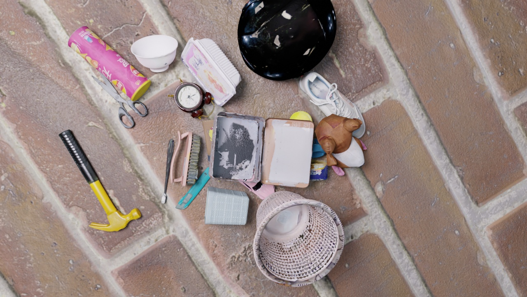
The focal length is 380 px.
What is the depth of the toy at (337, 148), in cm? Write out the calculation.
Edges: (339, 116), (339, 175)
Physical span parallel to the image plane ≈ 15.8 cm
Apparent span = 175 − 116 = 59 px
Distance = focal length × physical span / apparent span = 380 × 15.8 / 59 = 101.8 cm
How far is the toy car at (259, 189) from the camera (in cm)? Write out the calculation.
Edges: (239, 181), (273, 192)
Physical span parallel to the image plane ≈ 10.2 cm
Apparent span = √((273 − 239)² + (192 − 181)²) = 36 px
Distance = focal length × physical span / apparent span = 380 × 10.2 / 36 = 107.7 cm
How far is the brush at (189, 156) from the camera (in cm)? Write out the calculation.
Edges: (187, 132), (182, 186)
Physical span parallel to the image plane ≈ 14.7 cm
Apparent span = √((187 − 182)² + (186 − 132)²) = 54 px
Distance = focal length × physical span / apparent span = 380 × 14.7 / 54 = 103.4 cm
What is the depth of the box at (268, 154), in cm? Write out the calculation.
Edges: (211, 143), (312, 154)
Physical span parallel to the image plane ≈ 26.5 cm
Apparent span = √((312 − 211)² + (154 − 143)²) = 102 px
Distance = focal length × physical span / apparent span = 380 × 26.5 / 102 = 98.7 cm
